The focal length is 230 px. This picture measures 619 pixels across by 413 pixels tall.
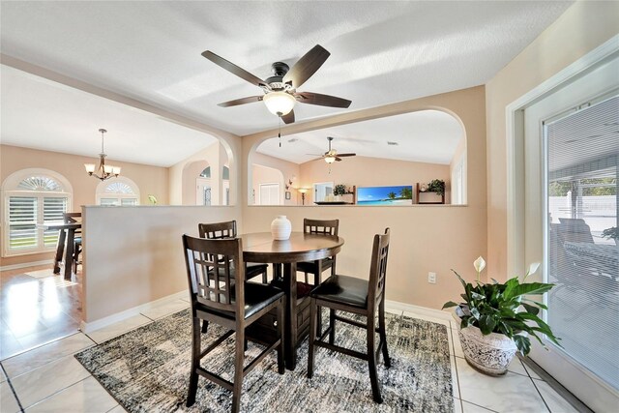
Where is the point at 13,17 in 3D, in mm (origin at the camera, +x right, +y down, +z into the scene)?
(-1831, -1165, 1421)

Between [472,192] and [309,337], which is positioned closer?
[309,337]

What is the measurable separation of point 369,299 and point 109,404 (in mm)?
1702

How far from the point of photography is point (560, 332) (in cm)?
156

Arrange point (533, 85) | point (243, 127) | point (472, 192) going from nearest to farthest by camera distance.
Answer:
1. point (533, 85)
2. point (472, 192)
3. point (243, 127)

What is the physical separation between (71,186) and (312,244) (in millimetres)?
6088

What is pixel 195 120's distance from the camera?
3148 millimetres

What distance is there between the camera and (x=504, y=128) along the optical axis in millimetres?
1942

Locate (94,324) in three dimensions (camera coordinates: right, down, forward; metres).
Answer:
(-2.10, 1.15, 2.24)

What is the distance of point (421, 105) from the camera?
251cm

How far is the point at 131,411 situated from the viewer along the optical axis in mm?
1348

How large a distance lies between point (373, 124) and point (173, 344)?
412 centimetres

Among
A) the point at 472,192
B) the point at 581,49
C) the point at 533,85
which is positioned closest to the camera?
the point at 581,49

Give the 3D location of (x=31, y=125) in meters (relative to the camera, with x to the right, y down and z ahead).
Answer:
(-4.42, -1.29, 3.66)

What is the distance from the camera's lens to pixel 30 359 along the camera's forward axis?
1.80 m

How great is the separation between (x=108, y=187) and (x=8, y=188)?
1522mm

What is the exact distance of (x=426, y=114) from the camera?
10.6ft

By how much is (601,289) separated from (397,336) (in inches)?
54.6

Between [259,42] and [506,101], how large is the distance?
80.1 inches

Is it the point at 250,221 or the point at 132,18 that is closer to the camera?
the point at 132,18

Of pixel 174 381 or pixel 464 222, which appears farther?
pixel 464 222

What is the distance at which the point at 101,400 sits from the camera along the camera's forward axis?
55.9 inches

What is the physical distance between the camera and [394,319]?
244cm
